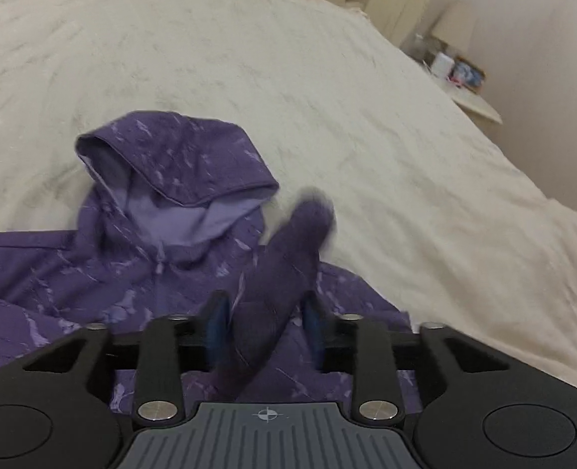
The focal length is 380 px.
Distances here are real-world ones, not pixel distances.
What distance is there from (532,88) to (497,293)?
160.2cm

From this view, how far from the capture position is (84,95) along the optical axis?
1.413 feet

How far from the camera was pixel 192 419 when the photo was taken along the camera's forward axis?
0.061m

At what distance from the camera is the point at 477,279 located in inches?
17.93

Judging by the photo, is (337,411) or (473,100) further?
(473,100)

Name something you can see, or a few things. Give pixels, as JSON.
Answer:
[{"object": "blurred sleeve", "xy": [285, 260]}, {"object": "cream bed", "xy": [220, 29]}, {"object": "purple marbled hoodie", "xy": [19, 281]}]

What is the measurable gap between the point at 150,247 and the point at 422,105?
759 millimetres

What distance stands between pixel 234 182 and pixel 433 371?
1.076 feet

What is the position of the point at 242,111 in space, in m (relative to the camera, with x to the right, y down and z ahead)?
(-0.069, -0.188, 0.551)

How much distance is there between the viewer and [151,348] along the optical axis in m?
0.086

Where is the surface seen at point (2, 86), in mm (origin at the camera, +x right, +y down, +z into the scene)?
(-389, -200, 373)

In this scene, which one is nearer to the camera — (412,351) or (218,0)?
(412,351)

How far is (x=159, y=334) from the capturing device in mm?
94

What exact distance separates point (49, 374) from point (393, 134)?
67.0cm

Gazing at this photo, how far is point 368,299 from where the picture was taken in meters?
0.364

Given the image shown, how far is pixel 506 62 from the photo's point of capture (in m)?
1.494

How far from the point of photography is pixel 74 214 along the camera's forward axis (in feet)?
0.992

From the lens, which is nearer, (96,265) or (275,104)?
(96,265)
